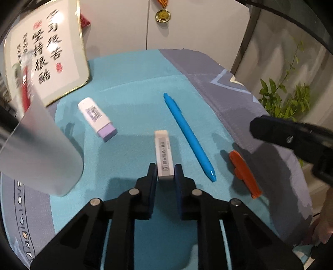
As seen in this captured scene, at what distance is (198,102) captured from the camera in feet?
0.641

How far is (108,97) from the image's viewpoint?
18.2 centimetres

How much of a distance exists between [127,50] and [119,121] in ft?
1.511

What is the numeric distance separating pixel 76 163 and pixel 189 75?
9.74 inches

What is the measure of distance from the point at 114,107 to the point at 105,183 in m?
0.108

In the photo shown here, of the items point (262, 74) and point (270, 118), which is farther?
point (262, 74)

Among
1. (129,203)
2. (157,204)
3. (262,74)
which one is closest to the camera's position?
(129,203)

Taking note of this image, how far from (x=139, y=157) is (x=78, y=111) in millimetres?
126

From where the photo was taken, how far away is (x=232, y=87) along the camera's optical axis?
0.795ft

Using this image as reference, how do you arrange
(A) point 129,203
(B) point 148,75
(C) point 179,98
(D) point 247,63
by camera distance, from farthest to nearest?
(D) point 247,63, (B) point 148,75, (C) point 179,98, (A) point 129,203

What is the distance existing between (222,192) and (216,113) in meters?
0.119

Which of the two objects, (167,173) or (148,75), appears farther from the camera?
(148,75)

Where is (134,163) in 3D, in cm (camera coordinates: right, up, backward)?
(-3.4, -2.9, -13.0)

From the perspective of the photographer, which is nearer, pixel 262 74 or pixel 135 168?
pixel 135 168

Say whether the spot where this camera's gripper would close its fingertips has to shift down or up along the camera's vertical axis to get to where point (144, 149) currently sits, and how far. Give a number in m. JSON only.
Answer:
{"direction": "up", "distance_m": 0.019}

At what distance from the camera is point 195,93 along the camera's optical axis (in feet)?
0.682

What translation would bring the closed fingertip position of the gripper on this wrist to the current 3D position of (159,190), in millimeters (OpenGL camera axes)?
(-7, -19, 14)

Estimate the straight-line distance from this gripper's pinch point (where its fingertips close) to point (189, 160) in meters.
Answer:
0.027

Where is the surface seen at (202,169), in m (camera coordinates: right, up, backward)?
(0.039, -0.037, -0.134)

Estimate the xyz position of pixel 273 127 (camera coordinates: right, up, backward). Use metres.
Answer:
(0.081, 0.006, -0.071)

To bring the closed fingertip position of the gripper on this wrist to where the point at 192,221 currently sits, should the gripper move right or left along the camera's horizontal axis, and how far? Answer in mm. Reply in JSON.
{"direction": "right", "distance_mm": 25}

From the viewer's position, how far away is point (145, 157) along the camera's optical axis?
0.443 feet

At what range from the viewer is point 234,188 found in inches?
4.80

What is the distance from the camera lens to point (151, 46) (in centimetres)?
46.0

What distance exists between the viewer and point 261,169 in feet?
0.451

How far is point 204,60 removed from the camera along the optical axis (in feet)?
1.027
